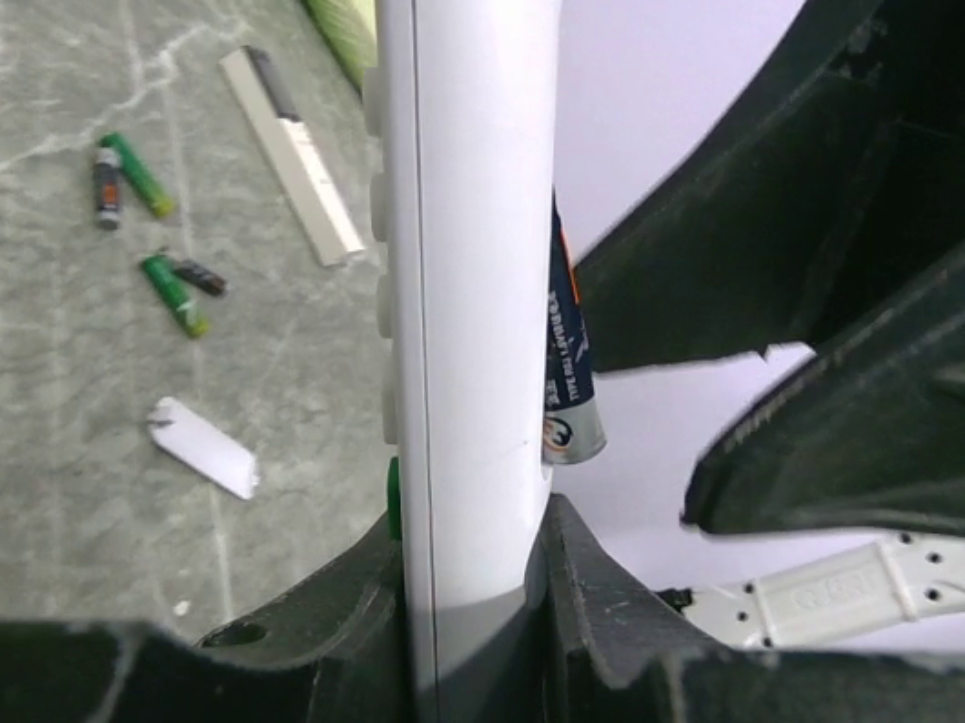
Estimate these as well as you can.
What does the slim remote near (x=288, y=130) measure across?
0.034 meters

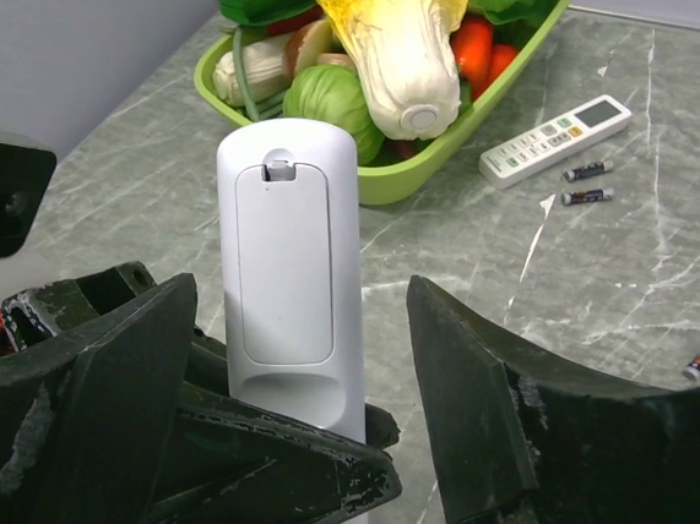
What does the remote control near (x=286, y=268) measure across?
0.043 meters

